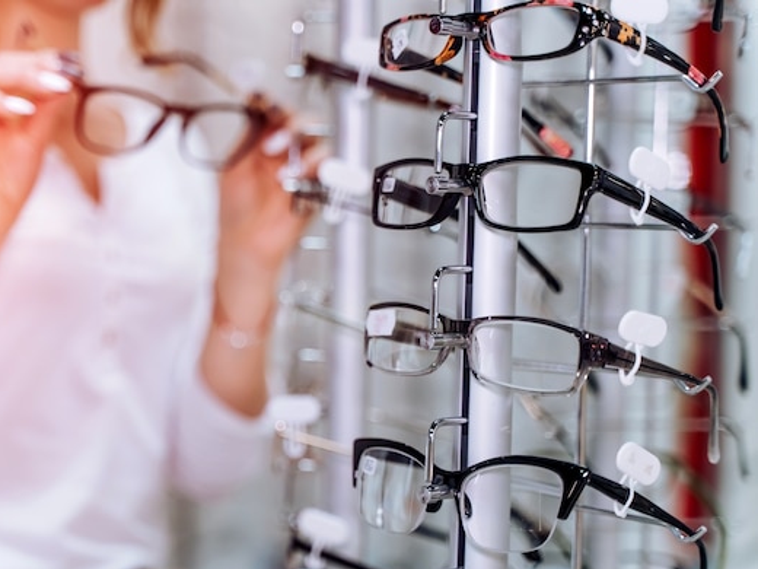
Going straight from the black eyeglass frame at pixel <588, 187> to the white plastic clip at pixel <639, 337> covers 8 centimeters.
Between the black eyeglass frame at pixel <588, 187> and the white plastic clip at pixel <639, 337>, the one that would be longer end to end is the black eyeglass frame.
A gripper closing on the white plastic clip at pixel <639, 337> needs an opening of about 2 centimeters.
